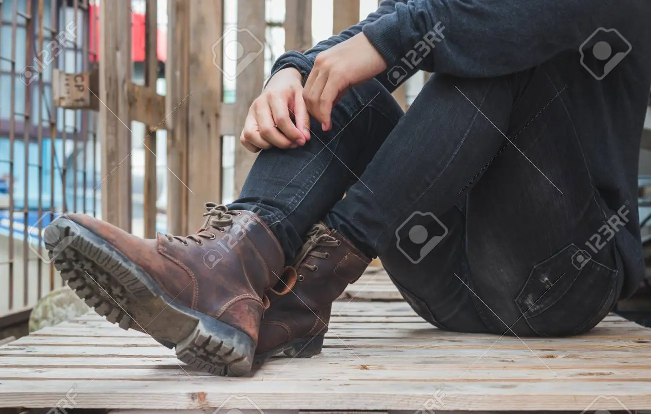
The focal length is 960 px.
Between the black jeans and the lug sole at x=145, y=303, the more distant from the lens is the black jeans.
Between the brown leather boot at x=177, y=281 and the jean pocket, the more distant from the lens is the jean pocket.
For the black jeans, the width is 0.3 meters.
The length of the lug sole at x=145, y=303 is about 0.3 meters.
